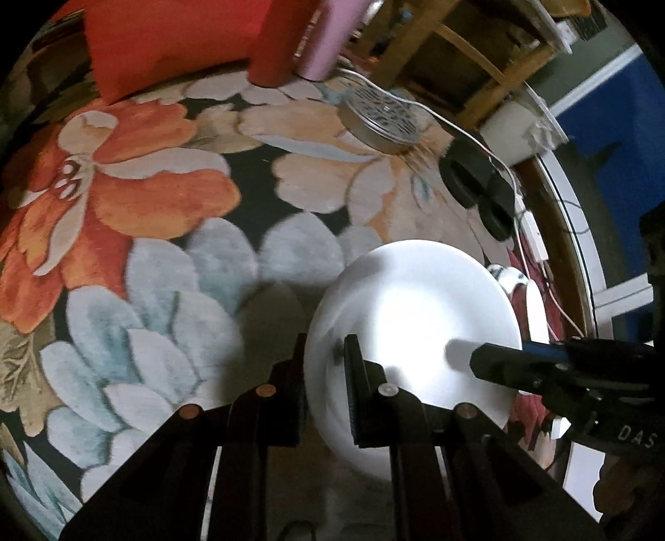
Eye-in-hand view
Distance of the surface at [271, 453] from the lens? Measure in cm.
17.1
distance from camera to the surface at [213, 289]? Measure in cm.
19.5
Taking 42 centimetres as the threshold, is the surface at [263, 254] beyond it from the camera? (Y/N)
N
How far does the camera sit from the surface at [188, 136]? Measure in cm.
22.2
